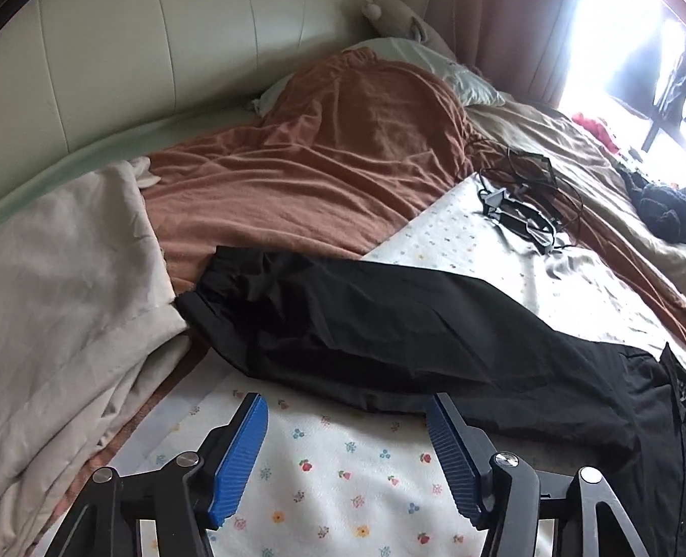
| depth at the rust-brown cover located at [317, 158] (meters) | 0.42 |
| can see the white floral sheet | 1 |
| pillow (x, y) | [423, 62] |
